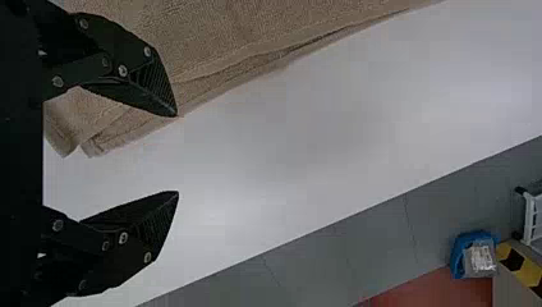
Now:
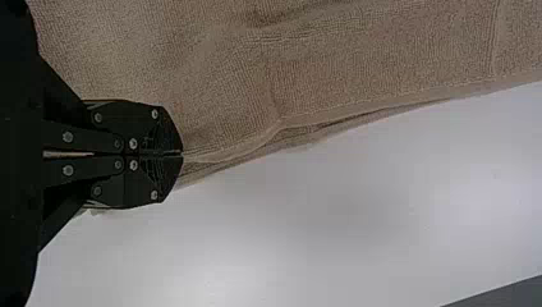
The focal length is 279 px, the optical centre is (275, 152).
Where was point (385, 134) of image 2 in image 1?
[355, 42]
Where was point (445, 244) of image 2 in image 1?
[411, 141]
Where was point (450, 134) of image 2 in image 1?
[417, 36]
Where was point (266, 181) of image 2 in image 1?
[246, 98]
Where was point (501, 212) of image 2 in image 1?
[460, 107]
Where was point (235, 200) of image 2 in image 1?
[220, 119]
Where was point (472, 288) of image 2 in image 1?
[433, 175]
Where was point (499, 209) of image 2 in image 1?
[458, 104]
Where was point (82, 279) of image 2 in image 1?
[94, 205]
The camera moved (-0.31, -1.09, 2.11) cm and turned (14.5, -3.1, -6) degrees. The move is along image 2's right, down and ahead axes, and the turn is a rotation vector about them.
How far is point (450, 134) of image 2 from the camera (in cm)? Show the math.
Same point in image 1: (417, 36)
Lens distortion: small
Corrected for the turn = (417, 36) rotated by (-14.5, 3.1, 6) degrees = (434, 125)
Shift in x = 434 - 450 = -16 px
Pixels from centre = 434 - 275 = 159 px
Depth = (focal length * move right - pixels from centre * move ahead) / shift = (279 * (-0.31) - 159 * 2.11) / (-16) = (-86.49 - 335.49) / (-16) = -421.98 / (-16) = 26.4 cm
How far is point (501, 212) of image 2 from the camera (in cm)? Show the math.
Same point in image 1: (460, 107)
Lens distortion: small
Corrected for the turn = (460, 107) rotated by (-14.5, 3.1, 6) degrees = (483, 199)
Shift in x = 483 - 501 = -18 px
Pixels from centre = 483 - 275 = 208 px
Depth = (focal length * move right - pixels from centre * move ahead) / shift = (279 * (-0.31) - 208 * 2.11) / (-18) = (-86.49 - 438.88) / (-18) = -525.37 / (-18) = 29.2 cm
